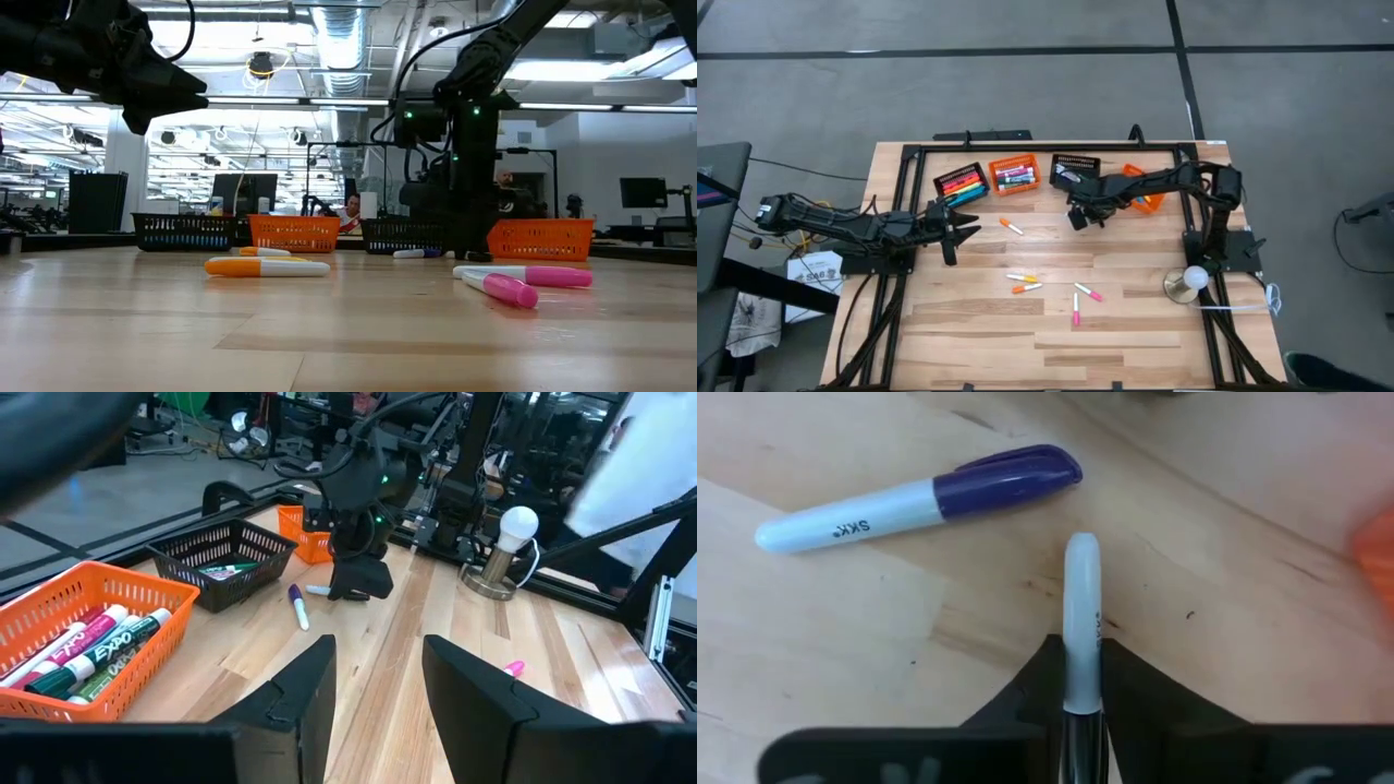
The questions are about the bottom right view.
- Give me the depth of the white-barrelled marker seen at (1081, 609).
- 3.5 inches
- Do you know how wide the purple-capped marker seen at (914, 495) is?
- 0.4 inches
- camera to the purple-capped marker seen at (914, 495) distance pls
- 3.4 inches
- Along its longest axis, how long is the purple-capped marker seen at (914, 495)?
- 3.3 inches
